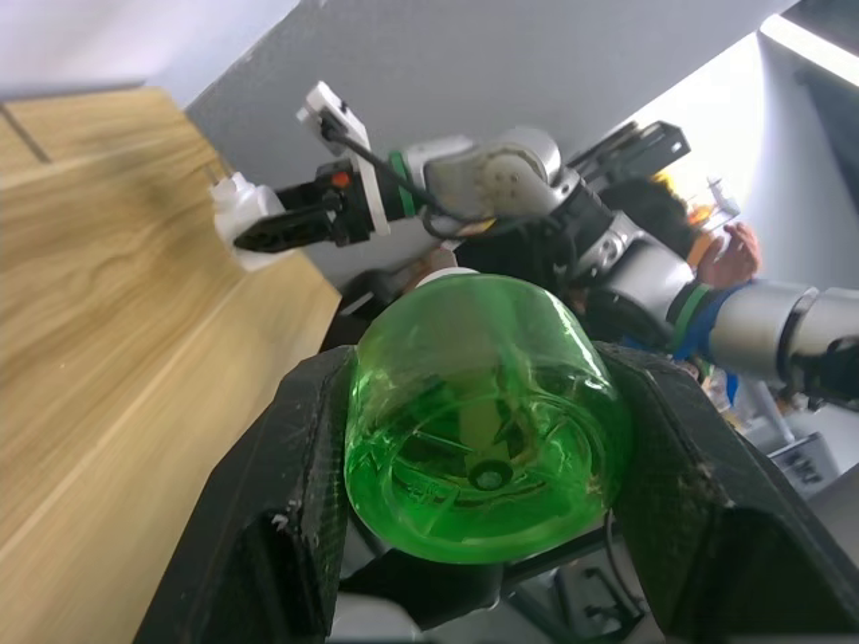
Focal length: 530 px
Input: To grasp the translucent green bottle seen at (490, 432), what opening width is needed? Tell me briefly.
Output: Something like 40 millimeters.
Input: distance camera the translucent green bottle seen at (490, 432)
Answer in a sentence.
Output: It's roughly 75 millimeters from the lens.
